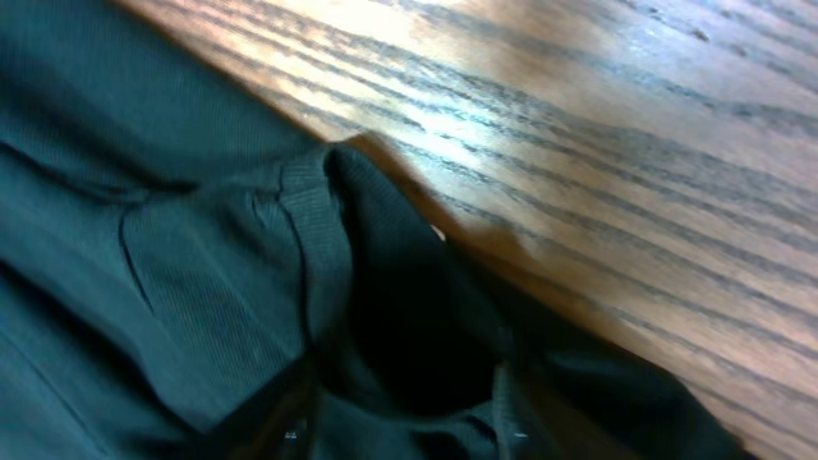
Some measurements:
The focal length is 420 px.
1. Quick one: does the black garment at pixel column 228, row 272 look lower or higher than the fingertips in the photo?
higher
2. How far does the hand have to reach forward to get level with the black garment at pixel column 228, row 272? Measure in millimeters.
33
